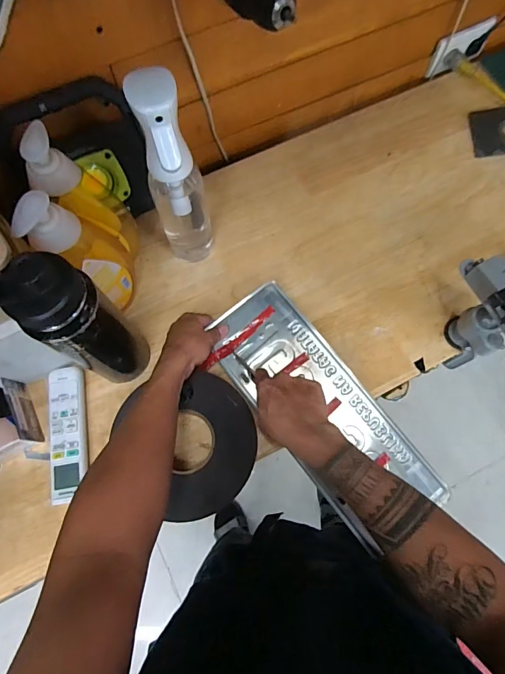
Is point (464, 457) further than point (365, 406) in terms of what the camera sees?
Yes

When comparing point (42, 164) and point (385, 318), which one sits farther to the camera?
point (385, 318)

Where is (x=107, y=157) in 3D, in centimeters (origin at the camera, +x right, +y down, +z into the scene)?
(-19.7, -24.3, 54.0)

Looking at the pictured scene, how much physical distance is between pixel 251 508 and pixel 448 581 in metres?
1.021

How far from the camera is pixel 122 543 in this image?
1.021 ft

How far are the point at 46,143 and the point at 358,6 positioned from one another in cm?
51.5

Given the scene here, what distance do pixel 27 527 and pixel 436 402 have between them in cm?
119.1

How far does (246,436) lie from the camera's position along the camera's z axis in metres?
0.526

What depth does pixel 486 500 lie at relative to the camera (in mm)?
1265

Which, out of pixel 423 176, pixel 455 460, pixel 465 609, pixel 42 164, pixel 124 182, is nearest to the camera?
pixel 465 609

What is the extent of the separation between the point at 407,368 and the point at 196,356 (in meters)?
0.307

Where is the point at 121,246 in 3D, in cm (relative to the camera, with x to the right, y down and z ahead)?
(-17.8, -12.3, 54.0)

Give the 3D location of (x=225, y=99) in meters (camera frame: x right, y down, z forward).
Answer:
(-0.042, -0.369, 0.620)

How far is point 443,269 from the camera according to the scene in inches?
24.28

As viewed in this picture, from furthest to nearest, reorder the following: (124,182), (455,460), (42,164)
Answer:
(455,460) > (124,182) > (42,164)

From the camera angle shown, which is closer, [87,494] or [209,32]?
[87,494]

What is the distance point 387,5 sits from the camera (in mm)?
621

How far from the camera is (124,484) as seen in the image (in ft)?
1.119

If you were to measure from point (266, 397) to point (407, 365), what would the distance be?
24.9cm

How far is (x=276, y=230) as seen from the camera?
642mm

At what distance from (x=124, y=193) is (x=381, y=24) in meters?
0.499

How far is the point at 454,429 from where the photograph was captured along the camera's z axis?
1.300 metres

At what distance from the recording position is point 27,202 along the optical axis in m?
0.382
